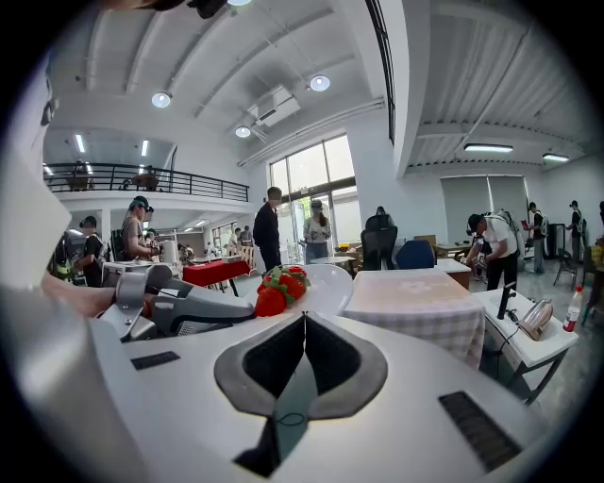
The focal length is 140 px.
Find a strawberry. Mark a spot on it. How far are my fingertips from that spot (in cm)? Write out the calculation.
Where the fingertips would meet: at (296, 308), depth ≈ 10.7 cm
Strawberry: at (296, 289), depth ≈ 15.9 cm
Forward = object depth - fingertip depth = 15.9 - 10.7 = 5.2 cm
Right of the fingertips ≈ -0.2 cm
Down from the fingertips ≈ 0.2 cm
Distance = √(forward² + right² + down²) = √(5.2² + (-0.2)² + 0.2²) = 5.2 cm
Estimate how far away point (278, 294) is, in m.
0.15
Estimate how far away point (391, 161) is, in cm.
346.6
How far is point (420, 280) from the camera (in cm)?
70.2
